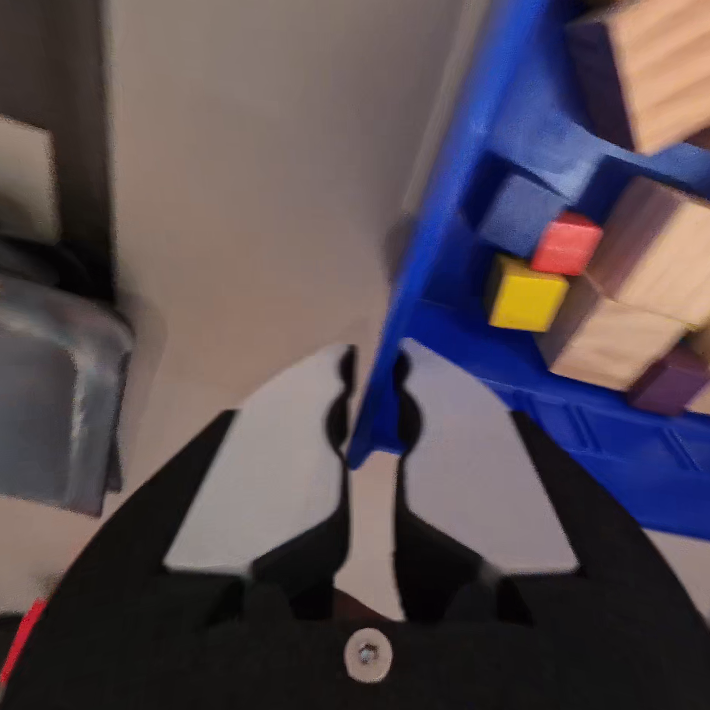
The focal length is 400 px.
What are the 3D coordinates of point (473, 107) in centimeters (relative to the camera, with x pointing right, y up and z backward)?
(2.3, 4.6, -7.7)

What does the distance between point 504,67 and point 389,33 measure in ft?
0.313

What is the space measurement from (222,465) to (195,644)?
1.38 inches

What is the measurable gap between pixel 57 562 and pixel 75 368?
1.189 feet

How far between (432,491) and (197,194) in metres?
0.168

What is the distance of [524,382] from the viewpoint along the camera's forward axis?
173 millimetres

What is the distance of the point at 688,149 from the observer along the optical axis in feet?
0.504

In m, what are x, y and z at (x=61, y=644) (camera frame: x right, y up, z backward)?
(-0.039, -0.038, -0.054)

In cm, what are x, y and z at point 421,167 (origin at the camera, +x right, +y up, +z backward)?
(2.8, 7.6, -16.9)

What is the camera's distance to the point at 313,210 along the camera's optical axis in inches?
7.22

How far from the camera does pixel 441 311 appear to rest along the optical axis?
0.637 feet

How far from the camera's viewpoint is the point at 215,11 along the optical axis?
0.148m

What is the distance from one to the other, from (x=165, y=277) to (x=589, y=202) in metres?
0.198

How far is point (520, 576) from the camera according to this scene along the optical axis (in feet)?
0.193

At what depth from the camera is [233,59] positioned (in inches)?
6.10

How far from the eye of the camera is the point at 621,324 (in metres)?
0.158

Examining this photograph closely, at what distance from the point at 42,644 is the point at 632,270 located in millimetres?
185

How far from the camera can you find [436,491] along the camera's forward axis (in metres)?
0.073
